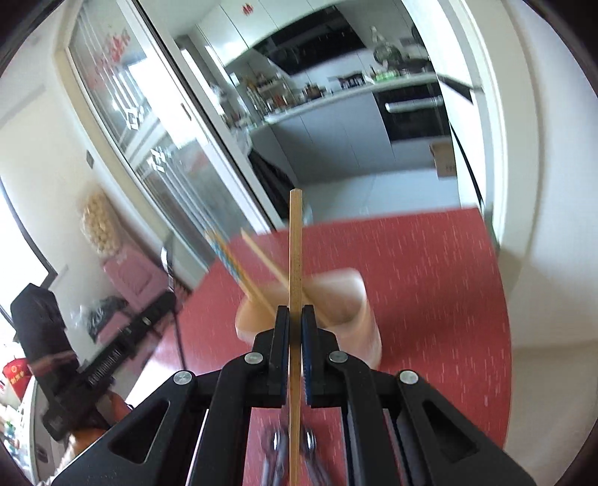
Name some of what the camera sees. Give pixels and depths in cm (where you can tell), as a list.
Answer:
- red table (429,284): 31.7 cm
- pale holder cup (358,299)
- single bamboo chopstick (295,239): 11.2 cm

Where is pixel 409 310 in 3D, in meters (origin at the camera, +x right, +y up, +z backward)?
(0.174, -0.081, -0.306)

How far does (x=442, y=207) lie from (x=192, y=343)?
1.472 meters

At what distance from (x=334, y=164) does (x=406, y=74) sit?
3.486ft

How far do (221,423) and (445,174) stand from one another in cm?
184.8

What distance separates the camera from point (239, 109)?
6.638ft

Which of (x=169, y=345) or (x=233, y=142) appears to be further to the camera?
(x=233, y=142)

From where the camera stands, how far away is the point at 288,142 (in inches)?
77.70

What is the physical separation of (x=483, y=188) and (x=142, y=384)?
96.4cm

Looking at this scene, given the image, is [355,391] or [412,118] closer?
[355,391]

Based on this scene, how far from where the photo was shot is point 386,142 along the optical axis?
5.118 ft

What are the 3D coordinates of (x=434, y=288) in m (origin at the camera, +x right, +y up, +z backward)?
(0.220, -0.051, -0.308)

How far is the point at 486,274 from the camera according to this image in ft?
0.874

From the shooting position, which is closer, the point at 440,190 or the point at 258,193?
the point at 258,193

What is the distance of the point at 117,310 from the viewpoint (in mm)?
1176

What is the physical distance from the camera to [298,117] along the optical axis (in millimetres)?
1743

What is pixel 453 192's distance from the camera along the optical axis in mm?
1231

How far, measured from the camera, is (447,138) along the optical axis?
127.0cm
